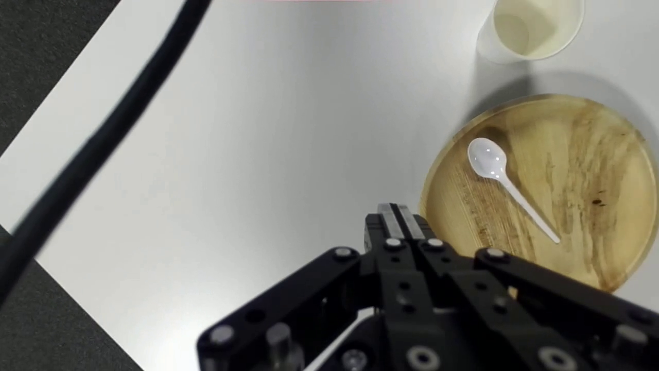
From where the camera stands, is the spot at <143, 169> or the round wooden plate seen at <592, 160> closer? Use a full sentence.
The spot at <143, 169> and the round wooden plate seen at <592, 160> differ in depth, and the closer of them is the round wooden plate seen at <592, 160>.
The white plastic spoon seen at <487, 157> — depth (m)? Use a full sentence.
The estimated depth of the white plastic spoon seen at <487, 157> from the camera is 0.418 m.
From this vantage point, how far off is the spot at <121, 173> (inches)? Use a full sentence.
The spot at <121, 173> lies at roughly 19.1 in from the camera.
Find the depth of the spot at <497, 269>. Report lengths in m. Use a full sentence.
Looking through the camera, the spot at <497, 269> is about 0.112 m away.
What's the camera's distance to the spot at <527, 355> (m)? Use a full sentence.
From the lens, the spot at <527, 355> is about 0.070 m away.
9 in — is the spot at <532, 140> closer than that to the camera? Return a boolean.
False
